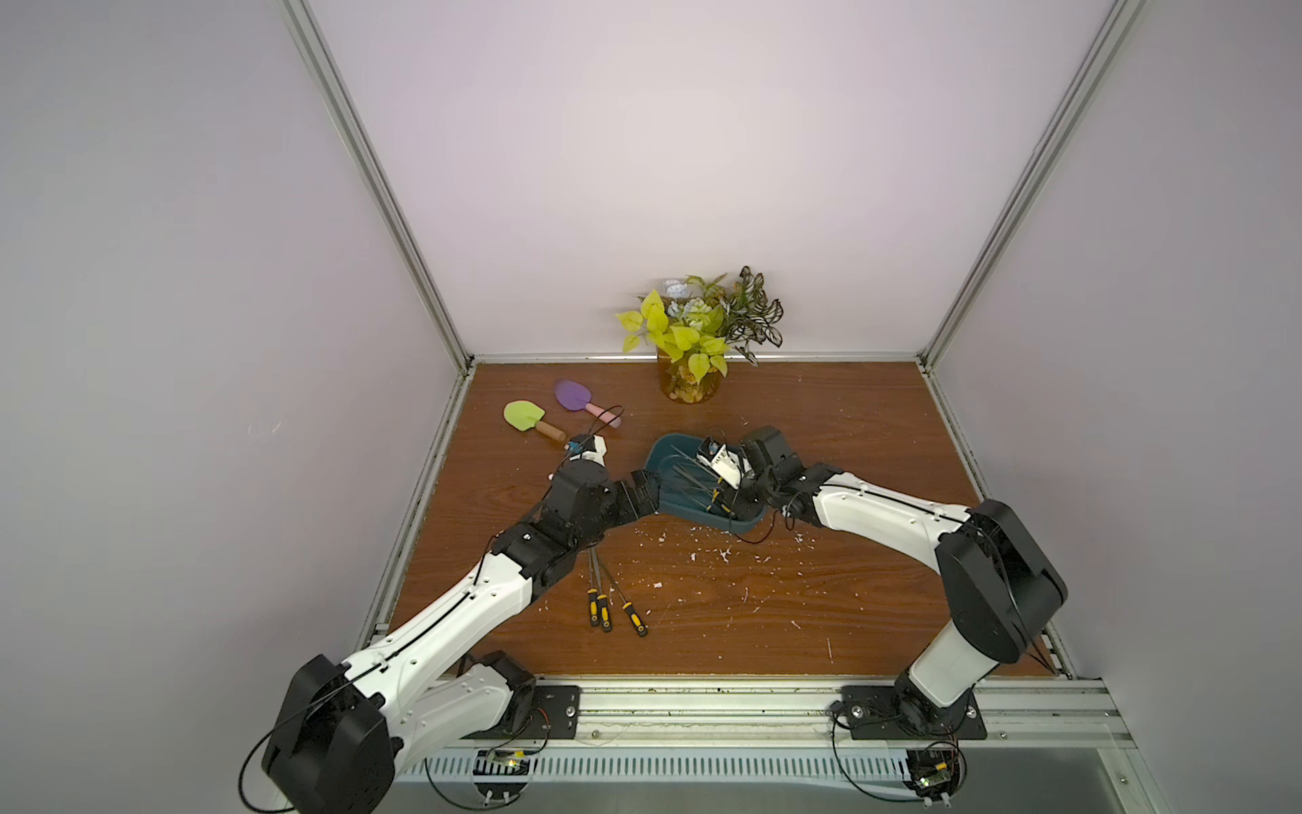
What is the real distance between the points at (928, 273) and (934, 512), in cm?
74.7
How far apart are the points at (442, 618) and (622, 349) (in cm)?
59.2
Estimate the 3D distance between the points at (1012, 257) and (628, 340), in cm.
78.3
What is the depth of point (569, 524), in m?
0.604
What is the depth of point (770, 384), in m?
1.207
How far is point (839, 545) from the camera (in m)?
0.930
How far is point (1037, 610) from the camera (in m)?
0.470
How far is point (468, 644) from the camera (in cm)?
50.4
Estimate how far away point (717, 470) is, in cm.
82.6
